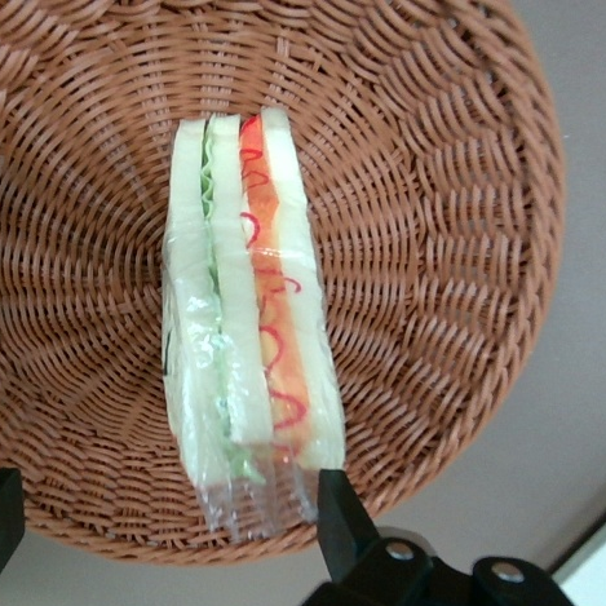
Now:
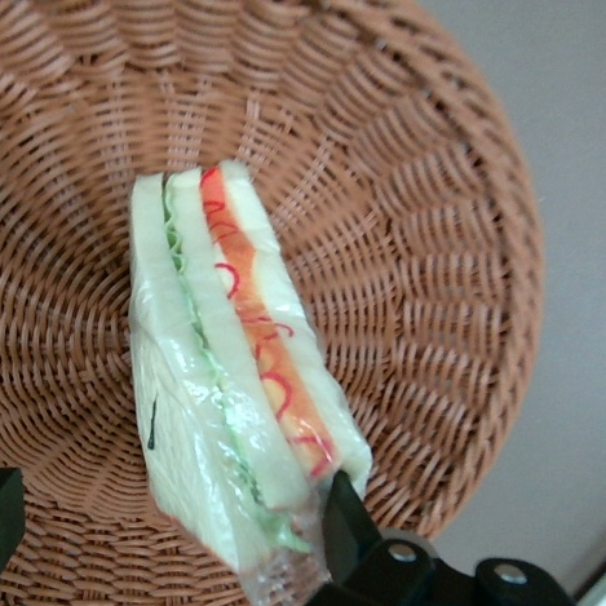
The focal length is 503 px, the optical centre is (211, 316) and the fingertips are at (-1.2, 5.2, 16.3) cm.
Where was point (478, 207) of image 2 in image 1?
[502, 138]
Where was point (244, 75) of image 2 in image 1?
[275, 13]
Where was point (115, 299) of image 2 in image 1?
[152, 234]
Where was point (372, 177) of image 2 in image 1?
[398, 114]
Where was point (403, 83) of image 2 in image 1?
[431, 13]
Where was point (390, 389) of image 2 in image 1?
[412, 324]
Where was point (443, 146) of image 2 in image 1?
[469, 77]
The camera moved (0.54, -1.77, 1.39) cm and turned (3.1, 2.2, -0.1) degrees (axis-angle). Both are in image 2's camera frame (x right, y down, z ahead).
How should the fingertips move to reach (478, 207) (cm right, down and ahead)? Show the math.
Same point in image 1: (502, 138)
Lens distortion: small
With the camera's turn undone = (502, 138) rotated by (-3.1, -2.2, 0.1) degrees = (472, 172)
Disparity in y = 172 - 207 = -35 px
Pixels from centre = 172 - 316 = -144 px
Depth = (focal length × move down - pixels from centre × move ahead) / disparity = (503 × (-1.77) - (-144) × 1.39) / (-35) = (-890.31 - (-200.16)) / (-35) = -690.15 / (-35) = 19.7 cm
Right of the camera = (x - centre x) × depth / focal length = (478 - 211) × 19.7 / 503 = 10.5 cm
Down from the camera = (y - centre y) × depth / focal length = (207 - 316) × 19.7 / 503 = -4.3 cm
From the fingertips = (right, down, depth) - fingertips = (10.5, -4.3, 19.7) - (-1.2, 5.2, 16.3) = (11.7, -9.5, 3.4) cm
Would closing now pinch that exact spot? no
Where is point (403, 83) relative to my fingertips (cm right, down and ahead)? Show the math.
Same point in image 1: (431, 13)
Lens distortion: small
With the camera's turn undone = (431, 13) rotated by (-3.1, -2.2, 0.1) degrees = (403, 54)
Disparity in y = 54 - 83 = -29 px
Pixels from centre = 54 - 316 = -262 px
Depth = (focal length × move down - pixels from centre × move ahead) / disparity = (503 × (-1.77) - (-262) × 1.39) / (-29) = (-890.31 - (-364.18)) / (-29) = -526.13 / (-29) = 18.1 cm
Right of the camera = (x - centre x) × depth / focal length = (403 - 211) × 18.1 / 503 = 6.9 cm
Down from the camera = (y - centre y) × depth / focal length = (83 - 316) × 18.1 / 503 = -8.4 cm
From the fingertips = (right, down, depth) - fingertips = (6.9, -8.4, 18.1) - (-1.2, 5.2, 16.3) = (8.1, -13.6, 1.8) cm
Would closing now pinch that exact spot? no
